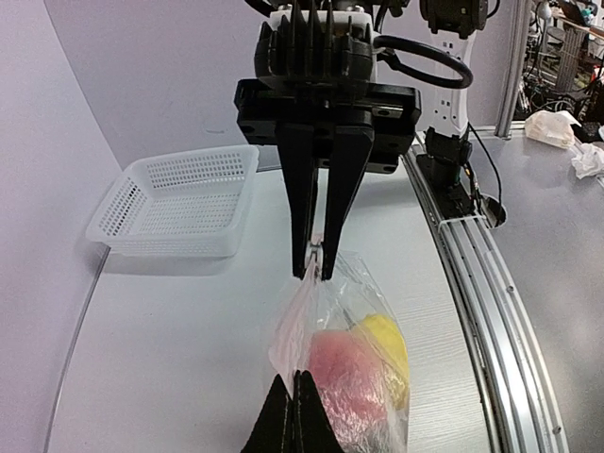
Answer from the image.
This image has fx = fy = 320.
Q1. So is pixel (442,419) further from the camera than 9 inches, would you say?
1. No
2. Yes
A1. 2.

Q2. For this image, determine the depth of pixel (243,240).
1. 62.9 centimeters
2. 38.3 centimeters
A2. 1.

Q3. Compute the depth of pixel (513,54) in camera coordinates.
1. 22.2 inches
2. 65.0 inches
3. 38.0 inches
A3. 1.

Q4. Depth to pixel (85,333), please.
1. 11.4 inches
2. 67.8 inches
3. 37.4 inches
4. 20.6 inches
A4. 4.

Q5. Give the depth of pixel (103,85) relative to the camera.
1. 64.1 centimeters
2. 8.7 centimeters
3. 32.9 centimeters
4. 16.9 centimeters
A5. 1.

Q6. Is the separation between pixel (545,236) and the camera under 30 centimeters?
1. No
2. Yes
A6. 1.

